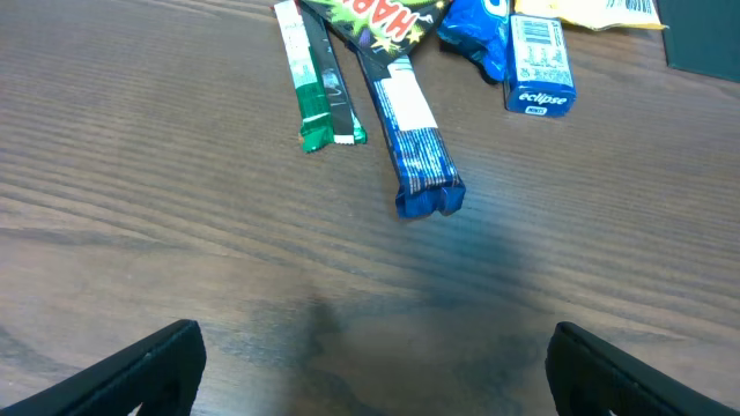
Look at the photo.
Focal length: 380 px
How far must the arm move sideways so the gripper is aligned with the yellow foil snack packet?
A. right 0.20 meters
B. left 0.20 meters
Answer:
A
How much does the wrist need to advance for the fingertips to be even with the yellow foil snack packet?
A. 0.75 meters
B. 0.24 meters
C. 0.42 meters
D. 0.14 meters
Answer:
B
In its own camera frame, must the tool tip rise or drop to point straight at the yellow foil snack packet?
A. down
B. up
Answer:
B
